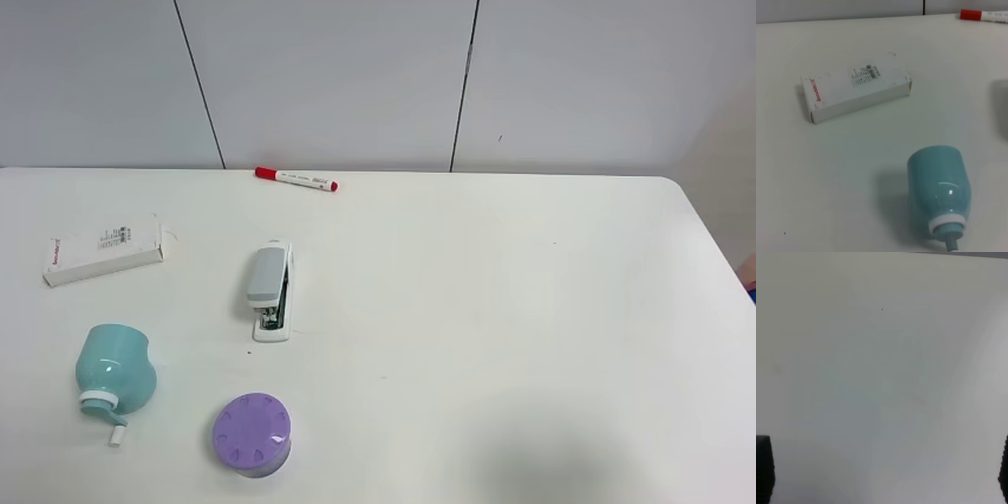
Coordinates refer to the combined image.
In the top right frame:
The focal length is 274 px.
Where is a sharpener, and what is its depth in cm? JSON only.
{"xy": [939, 189], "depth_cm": 28.4}
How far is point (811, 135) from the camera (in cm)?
43.1
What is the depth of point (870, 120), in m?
0.443
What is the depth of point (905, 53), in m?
0.547
